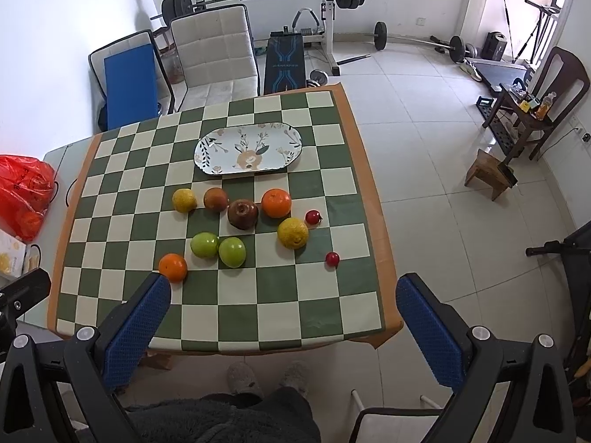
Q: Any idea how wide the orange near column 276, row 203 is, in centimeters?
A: 6.1
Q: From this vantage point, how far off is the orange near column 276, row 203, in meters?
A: 0.540
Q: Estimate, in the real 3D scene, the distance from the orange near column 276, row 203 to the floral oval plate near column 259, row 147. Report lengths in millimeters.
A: 187
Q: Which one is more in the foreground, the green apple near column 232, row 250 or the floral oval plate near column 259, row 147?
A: green apple
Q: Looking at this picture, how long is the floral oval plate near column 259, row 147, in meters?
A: 0.268
